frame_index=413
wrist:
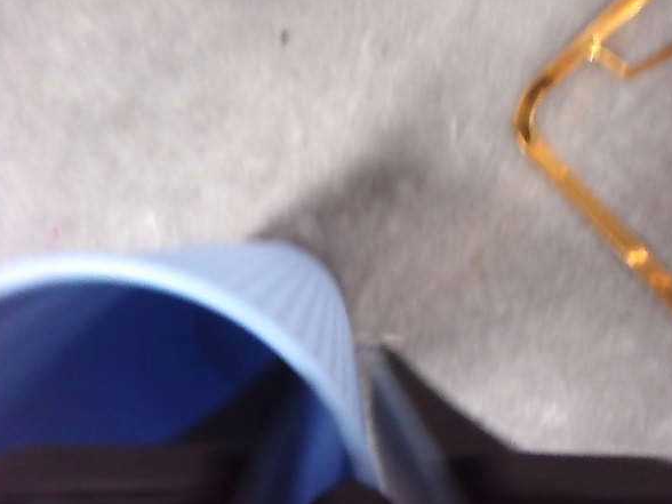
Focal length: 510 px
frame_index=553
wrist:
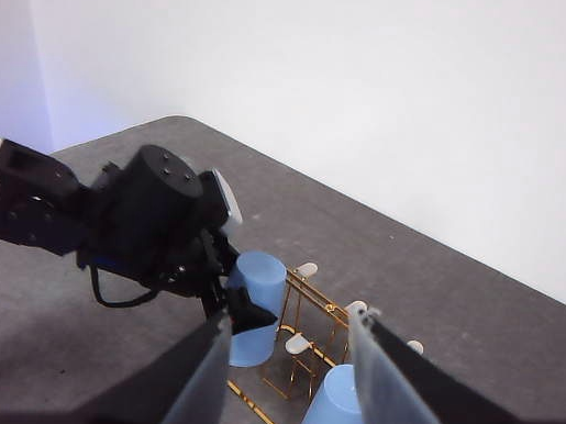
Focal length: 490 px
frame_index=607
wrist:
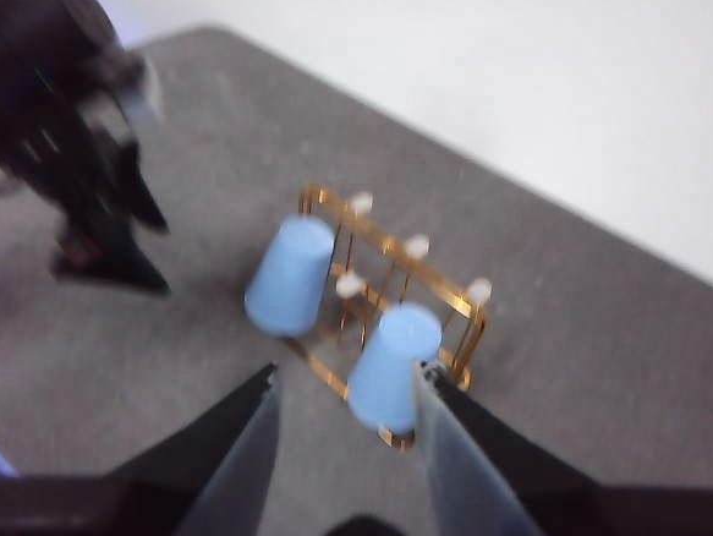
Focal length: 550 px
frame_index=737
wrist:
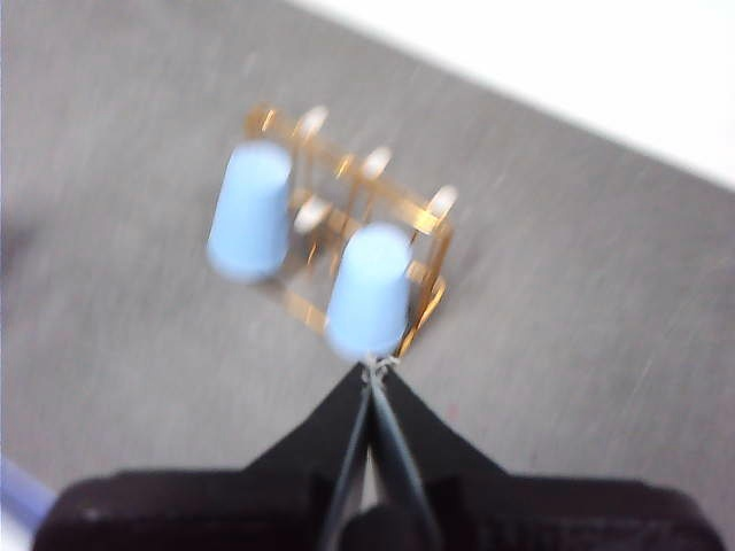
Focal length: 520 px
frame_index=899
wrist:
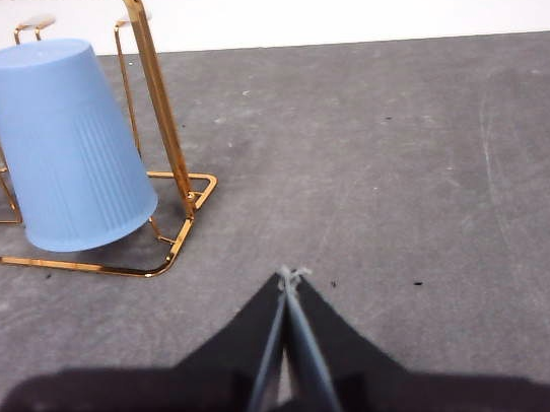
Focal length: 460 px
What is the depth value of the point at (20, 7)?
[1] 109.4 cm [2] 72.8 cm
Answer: 2
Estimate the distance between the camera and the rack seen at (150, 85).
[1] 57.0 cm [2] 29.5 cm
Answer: 2
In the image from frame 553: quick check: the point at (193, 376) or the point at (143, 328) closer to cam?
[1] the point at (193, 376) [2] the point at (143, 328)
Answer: 1
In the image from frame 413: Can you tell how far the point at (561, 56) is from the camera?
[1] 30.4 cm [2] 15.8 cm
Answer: 2
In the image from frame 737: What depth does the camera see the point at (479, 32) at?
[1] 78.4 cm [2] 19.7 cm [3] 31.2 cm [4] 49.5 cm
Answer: 1
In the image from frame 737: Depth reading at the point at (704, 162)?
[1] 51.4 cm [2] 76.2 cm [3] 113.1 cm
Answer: 2
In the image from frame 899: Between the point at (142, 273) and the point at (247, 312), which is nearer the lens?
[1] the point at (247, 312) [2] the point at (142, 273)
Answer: 1
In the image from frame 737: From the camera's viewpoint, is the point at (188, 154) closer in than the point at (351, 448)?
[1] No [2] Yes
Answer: 1
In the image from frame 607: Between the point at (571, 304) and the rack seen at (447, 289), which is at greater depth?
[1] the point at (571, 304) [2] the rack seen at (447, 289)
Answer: 1
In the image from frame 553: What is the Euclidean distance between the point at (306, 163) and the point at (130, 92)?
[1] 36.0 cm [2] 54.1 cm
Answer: 2
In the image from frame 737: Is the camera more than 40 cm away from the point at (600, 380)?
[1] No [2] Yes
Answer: 2
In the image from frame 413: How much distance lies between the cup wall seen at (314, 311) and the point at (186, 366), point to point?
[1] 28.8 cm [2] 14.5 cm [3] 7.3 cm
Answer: 3
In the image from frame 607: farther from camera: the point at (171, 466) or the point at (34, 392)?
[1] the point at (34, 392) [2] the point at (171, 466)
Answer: 1
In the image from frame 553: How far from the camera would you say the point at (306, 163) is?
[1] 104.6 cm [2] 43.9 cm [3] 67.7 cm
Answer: 1
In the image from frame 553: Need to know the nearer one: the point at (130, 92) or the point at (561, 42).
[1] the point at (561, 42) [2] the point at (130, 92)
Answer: 1
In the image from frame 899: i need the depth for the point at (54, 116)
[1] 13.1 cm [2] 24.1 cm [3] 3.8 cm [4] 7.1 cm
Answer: 2
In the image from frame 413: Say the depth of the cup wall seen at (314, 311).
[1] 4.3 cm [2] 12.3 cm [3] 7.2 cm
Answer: 2
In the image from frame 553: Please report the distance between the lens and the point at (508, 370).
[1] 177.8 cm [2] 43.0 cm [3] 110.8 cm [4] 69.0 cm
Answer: 4
